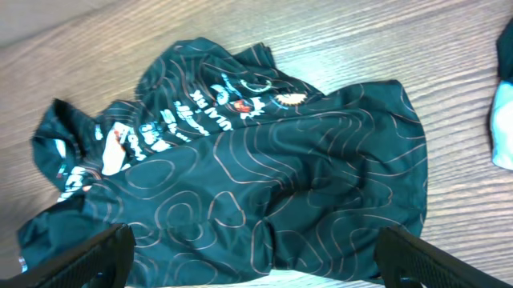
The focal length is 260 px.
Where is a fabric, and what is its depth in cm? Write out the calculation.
Position in the image: (255, 171)
Endpoints: (35, 162), (426, 162)
Apparent span = 426 - 35 = 391 px
Physical span ≈ 53.7 cm
Depth = focal length * physical span / apparent span = 260 * 53.7 / 391 = 35.7 cm
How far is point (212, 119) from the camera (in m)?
0.336
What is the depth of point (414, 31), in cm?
31.3
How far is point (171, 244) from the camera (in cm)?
34.9
